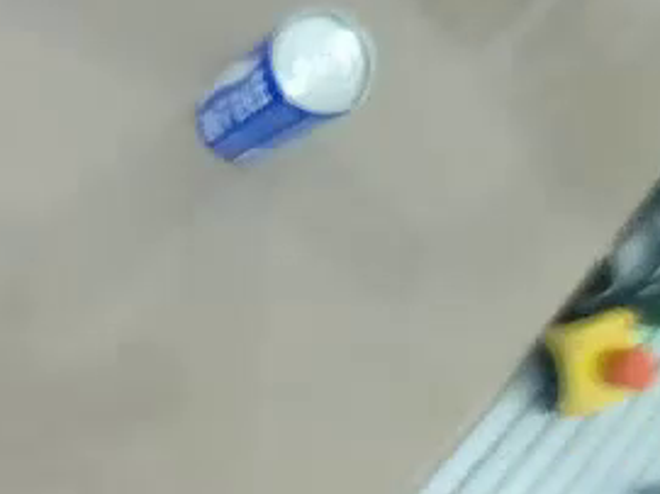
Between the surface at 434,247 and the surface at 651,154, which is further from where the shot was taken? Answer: The surface at 651,154.
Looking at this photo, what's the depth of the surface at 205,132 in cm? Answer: ~50.3 cm.
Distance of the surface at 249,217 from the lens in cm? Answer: ~52.0 cm.
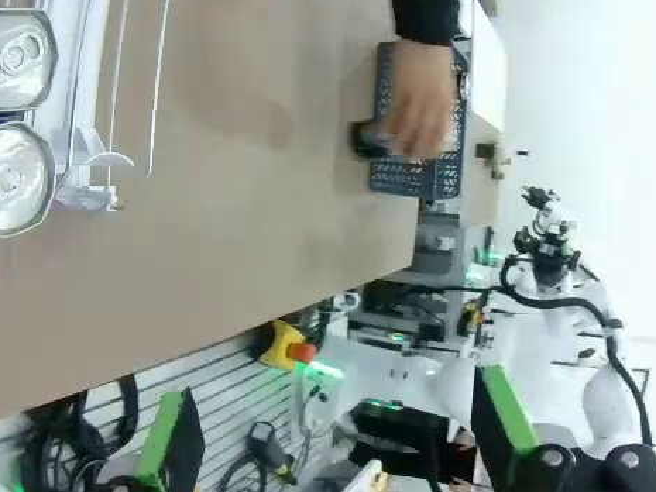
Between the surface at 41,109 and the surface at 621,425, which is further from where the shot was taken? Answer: The surface at 621,425.
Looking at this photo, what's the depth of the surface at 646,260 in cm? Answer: ~394.1 cm.
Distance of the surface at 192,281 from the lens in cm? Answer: ~52.6 cm.
